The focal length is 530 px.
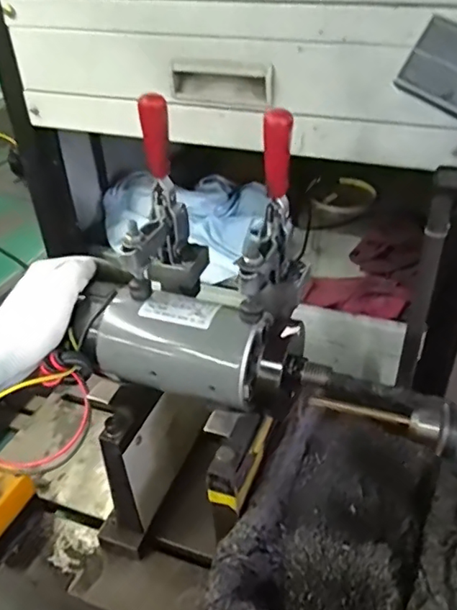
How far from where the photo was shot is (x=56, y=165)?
0.700 m

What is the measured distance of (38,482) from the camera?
0.584 m

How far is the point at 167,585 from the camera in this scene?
1.626 feet

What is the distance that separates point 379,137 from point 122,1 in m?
0.284

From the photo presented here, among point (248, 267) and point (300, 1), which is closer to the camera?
point (248, 267)

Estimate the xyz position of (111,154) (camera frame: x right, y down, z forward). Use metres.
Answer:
(-0.197, -0.254, 0.898)

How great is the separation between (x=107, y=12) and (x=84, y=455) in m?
0.473

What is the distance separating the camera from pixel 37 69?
600mm

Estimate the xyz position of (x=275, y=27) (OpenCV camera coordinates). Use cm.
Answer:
(4.3, -25.2, 48.1)

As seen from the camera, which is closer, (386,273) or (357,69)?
(357,69)

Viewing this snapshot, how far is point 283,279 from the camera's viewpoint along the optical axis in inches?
17.55

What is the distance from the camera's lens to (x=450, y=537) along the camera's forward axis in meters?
0.406

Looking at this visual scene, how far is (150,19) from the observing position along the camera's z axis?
0.521 m

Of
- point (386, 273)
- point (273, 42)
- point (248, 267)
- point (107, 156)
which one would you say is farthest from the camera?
point (107, 156)

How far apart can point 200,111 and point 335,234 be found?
0.333m

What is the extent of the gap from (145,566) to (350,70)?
19.63 inches

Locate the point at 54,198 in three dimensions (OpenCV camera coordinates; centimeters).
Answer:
(-23.8, -14.6, 73.2)

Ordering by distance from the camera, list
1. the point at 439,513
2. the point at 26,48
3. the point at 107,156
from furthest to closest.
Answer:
the point at 107,156 → the point at 26,48 → the point at 439,513

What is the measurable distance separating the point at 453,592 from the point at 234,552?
6.11 inches

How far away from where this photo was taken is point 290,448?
482 millimetres

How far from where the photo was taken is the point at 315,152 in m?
0.539

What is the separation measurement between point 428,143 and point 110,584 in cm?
51.0

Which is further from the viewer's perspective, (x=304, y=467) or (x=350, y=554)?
(x=304, y=467)
